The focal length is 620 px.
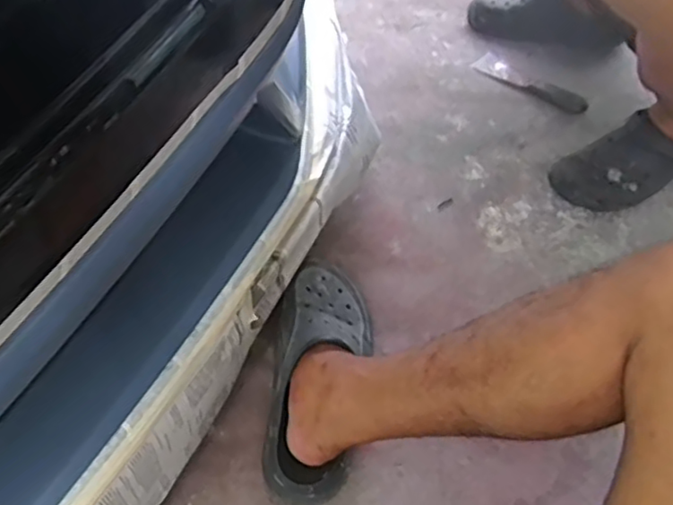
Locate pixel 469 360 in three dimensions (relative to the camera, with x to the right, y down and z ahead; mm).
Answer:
(112, 94, 536)

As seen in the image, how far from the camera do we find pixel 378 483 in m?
0.67

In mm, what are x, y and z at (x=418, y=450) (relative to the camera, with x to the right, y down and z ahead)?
(91, 226, 691)

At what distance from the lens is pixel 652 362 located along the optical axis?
0.46 metres

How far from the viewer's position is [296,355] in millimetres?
651

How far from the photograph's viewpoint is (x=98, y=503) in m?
0.47

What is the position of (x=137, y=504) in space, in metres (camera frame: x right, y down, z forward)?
(-0.186, 0.235, 0.539)

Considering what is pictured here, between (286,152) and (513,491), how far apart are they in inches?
17.37

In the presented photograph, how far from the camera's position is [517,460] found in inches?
27.48

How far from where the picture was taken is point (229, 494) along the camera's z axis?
646 mm

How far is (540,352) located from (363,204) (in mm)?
456

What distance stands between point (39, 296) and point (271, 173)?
336 millimetres

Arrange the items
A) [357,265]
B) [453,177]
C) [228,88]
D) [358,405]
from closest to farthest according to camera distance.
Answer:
[228,88], [358,405], [357,265], [453,177]

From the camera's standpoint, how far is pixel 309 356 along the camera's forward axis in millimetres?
643

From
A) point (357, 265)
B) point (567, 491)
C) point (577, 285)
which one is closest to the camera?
point (577, 285)

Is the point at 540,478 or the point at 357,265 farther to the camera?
the point at 357,265

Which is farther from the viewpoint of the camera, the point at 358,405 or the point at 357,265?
the point at 357,265

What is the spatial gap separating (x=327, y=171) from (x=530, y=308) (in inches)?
11.11

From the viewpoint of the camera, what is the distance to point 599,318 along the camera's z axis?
490 mm

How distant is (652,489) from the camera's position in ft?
1.45

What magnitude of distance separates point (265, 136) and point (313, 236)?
0.448 feet

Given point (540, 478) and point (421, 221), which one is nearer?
point (540, 478)

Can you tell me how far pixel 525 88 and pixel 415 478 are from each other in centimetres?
71.9
